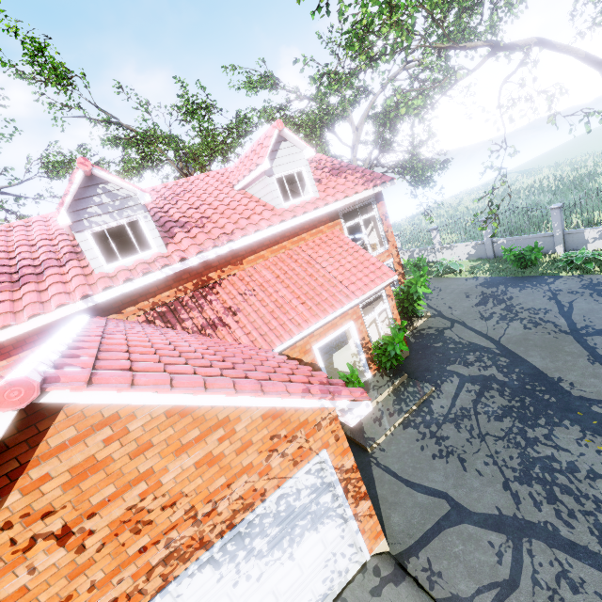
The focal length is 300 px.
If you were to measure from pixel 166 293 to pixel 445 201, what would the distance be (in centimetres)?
4593

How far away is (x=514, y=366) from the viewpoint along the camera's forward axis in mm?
9172

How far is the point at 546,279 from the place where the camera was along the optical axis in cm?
1345

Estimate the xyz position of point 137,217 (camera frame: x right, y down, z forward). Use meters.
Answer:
(-4.63, -2.36, 8.55)

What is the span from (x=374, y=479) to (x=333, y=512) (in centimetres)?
259

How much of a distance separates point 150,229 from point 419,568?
9986mm

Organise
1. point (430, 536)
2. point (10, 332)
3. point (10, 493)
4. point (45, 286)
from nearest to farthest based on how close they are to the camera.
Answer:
point (10, 493)
point (430, 536)
point (10, 332)
point (45, 286)

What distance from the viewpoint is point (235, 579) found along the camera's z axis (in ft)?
14.0

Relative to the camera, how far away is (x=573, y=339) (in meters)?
9.36

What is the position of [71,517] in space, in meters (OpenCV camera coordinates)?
(-2.40, 2.26, 3.14)

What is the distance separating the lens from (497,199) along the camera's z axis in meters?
31.2

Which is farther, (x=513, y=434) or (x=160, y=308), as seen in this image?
(x=160, y=308)

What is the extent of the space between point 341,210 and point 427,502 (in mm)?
9990

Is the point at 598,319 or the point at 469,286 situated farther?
the point at 469,286

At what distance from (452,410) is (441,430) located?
80 centimetres

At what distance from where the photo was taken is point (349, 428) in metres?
8.98

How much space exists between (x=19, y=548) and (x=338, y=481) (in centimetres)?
398

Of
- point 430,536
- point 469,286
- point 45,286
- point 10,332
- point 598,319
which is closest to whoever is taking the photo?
point 430,536

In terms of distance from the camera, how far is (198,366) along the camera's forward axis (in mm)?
4629

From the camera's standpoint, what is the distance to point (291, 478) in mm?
4508

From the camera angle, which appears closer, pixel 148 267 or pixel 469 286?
pixel 148 267

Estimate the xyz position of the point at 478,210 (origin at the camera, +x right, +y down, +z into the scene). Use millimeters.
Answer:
(17064, -8736, 28969)

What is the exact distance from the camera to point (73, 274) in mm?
8062
